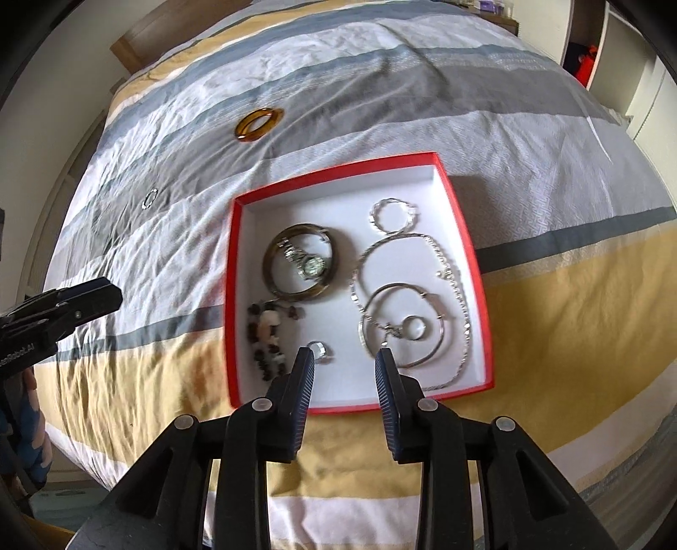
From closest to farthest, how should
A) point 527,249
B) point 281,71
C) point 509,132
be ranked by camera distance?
1. point 527,249
2. point 509,132
3. point 281,71

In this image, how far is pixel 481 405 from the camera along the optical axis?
174mm

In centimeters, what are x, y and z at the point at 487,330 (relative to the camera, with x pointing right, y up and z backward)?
(9.9, -2.9, -16.0)

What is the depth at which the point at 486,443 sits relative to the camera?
61mm

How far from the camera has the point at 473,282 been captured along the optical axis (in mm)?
179

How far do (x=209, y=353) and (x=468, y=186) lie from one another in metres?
0.309

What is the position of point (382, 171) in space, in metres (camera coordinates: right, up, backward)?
(0.037, 0.110, -0.228)

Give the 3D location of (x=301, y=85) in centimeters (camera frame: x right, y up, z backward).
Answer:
(-7.3, 34.6, -34.3)

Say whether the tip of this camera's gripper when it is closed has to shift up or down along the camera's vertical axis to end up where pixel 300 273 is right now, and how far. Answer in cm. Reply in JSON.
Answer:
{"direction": "up", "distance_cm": 5.0}

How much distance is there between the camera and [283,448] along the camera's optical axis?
0.064 meters

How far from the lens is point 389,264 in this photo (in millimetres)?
225

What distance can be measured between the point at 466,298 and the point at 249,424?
0.620 feet

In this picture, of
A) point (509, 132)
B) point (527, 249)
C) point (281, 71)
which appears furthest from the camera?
point (281, 71)

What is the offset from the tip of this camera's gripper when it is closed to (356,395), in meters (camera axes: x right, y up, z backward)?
(0.009, -0.051, -0.072)

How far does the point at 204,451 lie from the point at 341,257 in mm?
197

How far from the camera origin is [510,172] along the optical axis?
0.713 ft

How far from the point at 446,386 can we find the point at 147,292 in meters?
0.365

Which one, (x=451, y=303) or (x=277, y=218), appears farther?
(x=277, y=218)

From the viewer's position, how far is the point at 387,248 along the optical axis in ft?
0.753

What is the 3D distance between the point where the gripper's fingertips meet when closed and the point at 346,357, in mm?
85

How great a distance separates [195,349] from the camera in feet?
0.771

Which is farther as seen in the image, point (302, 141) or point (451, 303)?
point (302, 141)

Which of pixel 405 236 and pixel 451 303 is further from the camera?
pixel 405 236

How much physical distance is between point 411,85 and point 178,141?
1.458 feet

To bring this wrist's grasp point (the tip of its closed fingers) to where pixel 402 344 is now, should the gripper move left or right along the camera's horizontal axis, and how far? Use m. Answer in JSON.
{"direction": "right", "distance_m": 0.046}

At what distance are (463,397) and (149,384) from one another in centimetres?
33.6

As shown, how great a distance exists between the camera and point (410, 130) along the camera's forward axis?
0.258 meters
